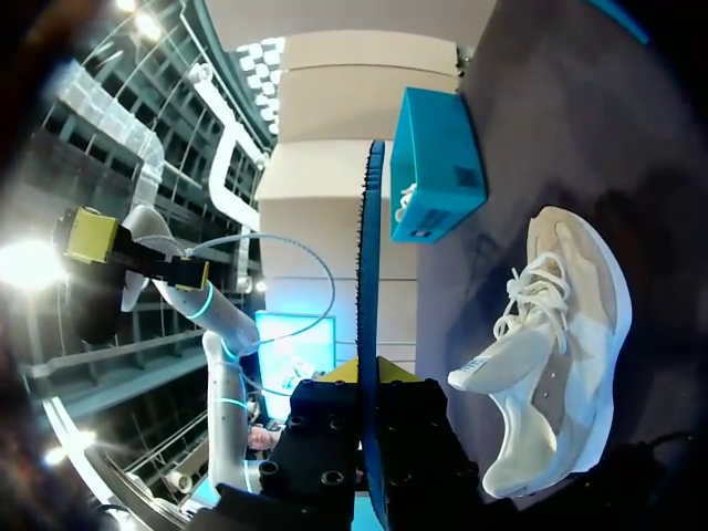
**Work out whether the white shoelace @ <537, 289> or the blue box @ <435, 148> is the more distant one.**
The blue box

